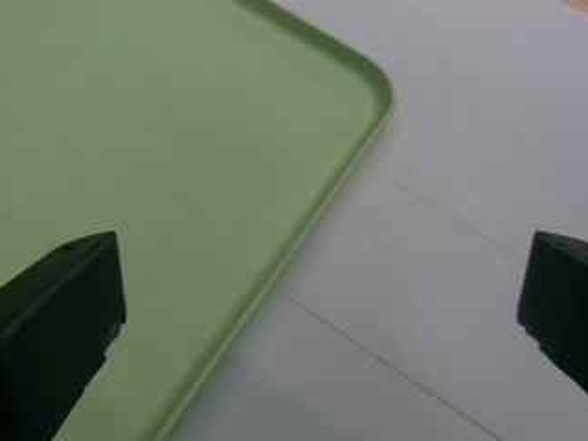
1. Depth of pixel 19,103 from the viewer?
20.1 centimetres.
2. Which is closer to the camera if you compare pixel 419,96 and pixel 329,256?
Pixel 329,256.
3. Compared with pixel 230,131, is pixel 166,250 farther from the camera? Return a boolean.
False
